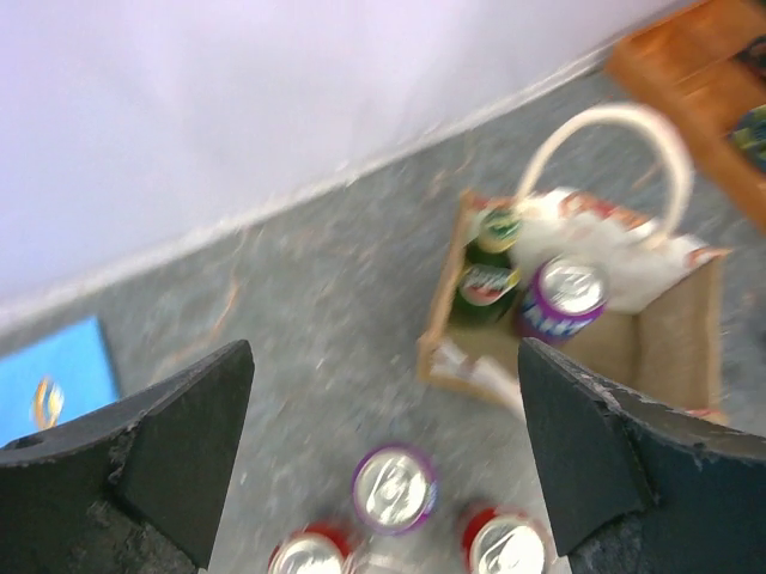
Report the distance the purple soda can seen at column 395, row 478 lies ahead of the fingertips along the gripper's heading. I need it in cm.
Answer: 3.0 cm.
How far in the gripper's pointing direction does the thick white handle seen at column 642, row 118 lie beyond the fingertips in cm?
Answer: 18.1 cm.
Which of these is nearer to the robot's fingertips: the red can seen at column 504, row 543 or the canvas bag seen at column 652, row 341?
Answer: The red can.
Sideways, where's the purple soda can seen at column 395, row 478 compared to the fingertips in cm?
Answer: Right 0.7 cm.
